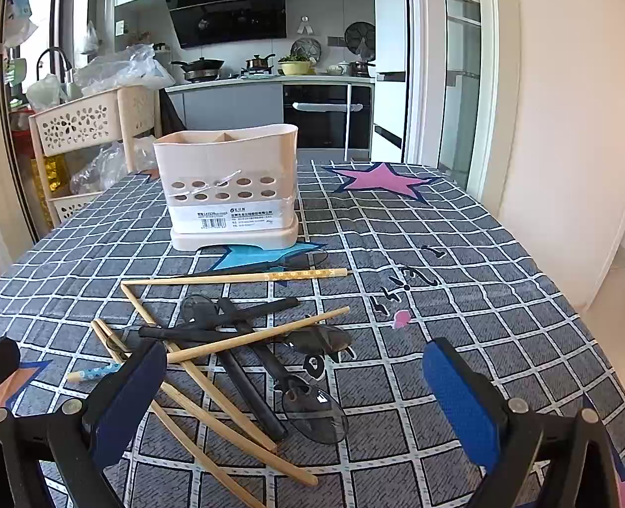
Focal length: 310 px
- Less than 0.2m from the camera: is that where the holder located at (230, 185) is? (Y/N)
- N
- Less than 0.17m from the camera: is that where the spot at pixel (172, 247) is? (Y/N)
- N
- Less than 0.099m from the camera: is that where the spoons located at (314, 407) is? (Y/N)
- N
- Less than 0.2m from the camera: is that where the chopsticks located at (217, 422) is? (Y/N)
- Y
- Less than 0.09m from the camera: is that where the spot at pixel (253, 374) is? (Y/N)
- N
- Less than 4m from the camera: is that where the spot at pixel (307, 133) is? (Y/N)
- Y
